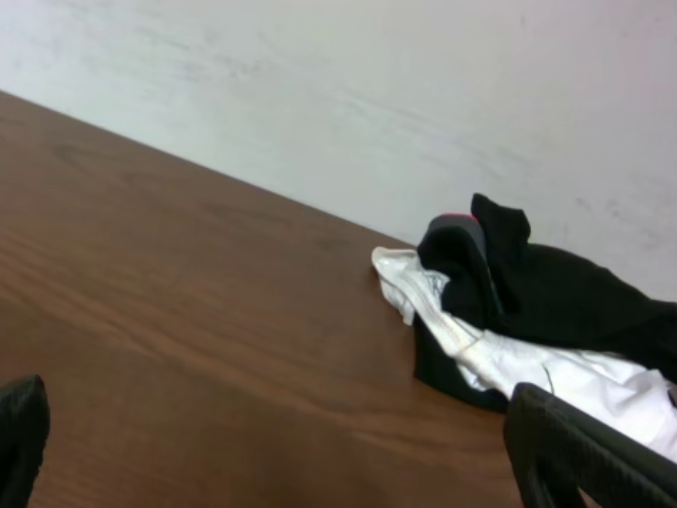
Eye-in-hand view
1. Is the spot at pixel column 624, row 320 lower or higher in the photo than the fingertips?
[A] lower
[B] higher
B
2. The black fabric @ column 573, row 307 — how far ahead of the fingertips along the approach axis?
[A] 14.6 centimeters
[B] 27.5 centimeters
B
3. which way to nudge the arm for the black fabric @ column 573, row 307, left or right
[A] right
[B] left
A
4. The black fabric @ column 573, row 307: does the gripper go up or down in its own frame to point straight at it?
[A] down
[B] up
A
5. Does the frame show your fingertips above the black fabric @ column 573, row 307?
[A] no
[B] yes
A
